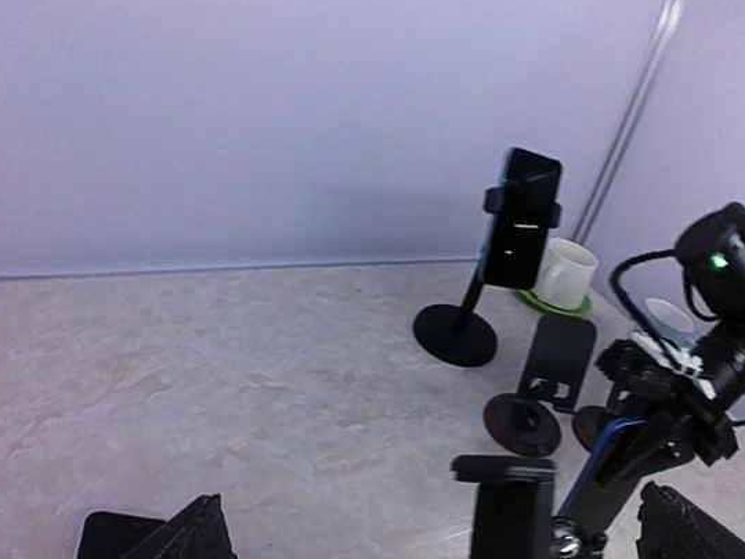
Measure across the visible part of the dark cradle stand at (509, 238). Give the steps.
Physical size ≈ 26.6 cm
Opposite edges: (442, 359), (553, 160)
Size in pixels = √((553 - 442)² + (359 - 160)²) = 228 px
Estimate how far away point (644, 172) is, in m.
0.886
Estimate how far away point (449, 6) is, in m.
0.583
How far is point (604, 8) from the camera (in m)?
0.706
